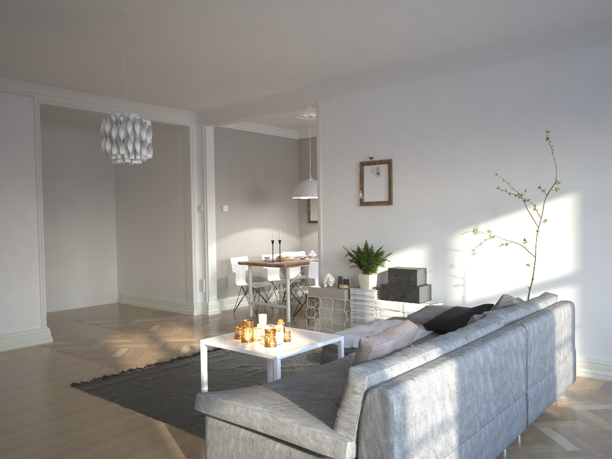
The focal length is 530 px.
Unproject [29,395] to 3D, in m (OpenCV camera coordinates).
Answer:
(-2.10, 1.20, 4.03)

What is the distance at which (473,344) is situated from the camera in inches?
102

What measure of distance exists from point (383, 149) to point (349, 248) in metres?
1.12

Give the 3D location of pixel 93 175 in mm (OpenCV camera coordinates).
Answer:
(-3326, -978, 8297)

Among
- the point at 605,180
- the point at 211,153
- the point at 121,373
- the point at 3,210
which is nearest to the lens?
the point at 605,180

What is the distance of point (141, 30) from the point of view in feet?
13.4

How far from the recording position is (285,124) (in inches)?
322

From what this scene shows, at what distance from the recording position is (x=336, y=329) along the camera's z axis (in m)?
5.91

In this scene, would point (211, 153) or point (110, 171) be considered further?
point (110, 171)

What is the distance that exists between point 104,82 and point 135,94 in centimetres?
54

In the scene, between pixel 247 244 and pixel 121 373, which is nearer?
pixel 121 373

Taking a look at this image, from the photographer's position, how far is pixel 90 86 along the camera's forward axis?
5751mm

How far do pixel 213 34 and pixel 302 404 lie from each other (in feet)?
10.0

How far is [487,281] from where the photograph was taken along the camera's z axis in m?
4.81

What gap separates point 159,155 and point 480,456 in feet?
21.1

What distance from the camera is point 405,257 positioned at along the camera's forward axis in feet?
17.6

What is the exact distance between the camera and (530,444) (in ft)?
9.99

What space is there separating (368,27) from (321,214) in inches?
93.4

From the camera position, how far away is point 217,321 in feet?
22.5

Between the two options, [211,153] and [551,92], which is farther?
[211,153]

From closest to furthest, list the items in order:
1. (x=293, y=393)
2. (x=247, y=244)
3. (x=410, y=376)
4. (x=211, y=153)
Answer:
(x=410, y=376) < (x=293, y=393) < (x=211, y=153) < (x=247, y=244)

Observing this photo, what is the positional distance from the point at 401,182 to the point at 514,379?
2823 mm

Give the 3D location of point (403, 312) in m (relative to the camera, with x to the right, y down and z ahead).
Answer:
(0.95, 0.73, 5.13)
